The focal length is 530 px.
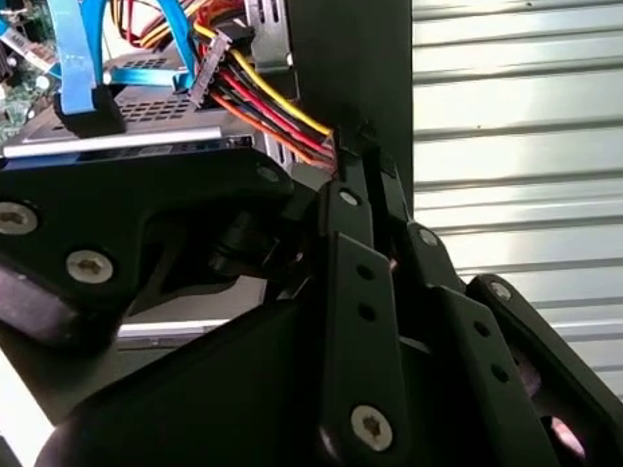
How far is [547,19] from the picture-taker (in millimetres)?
311

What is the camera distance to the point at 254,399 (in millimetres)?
71

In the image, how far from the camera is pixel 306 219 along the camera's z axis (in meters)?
0.117

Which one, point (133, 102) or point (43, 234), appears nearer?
point (43, 234)

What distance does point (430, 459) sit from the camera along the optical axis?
7.5cm

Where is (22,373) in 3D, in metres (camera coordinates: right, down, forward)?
(-0.036, 0.017, 0.066)

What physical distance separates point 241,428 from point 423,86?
1.004 feet

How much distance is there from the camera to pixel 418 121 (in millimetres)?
351

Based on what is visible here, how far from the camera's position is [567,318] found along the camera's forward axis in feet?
1.454

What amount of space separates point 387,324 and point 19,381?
0.052m

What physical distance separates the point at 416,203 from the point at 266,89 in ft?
0.828

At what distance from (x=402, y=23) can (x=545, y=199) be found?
0.275 meters

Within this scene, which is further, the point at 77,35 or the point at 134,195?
the point at 77,35

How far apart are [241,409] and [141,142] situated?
6.15 inches

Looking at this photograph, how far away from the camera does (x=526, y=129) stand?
35.1cm

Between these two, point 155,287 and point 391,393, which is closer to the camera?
point 391,393

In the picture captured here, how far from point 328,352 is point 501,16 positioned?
0.986ft

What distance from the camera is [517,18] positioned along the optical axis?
31.1 cm

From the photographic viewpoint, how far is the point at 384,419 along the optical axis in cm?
6.8

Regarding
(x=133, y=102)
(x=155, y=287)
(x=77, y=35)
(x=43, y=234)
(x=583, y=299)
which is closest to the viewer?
(x=43, y=234)

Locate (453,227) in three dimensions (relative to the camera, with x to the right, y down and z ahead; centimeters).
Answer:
(10.6, -0.5, 39.8)

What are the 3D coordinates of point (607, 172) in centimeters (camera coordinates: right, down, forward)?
(20.7, -4.3, 36.7)

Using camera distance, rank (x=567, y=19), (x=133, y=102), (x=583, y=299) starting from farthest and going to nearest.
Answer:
(x=583, y=299), (x=567, y=19), (x=133, y=102)
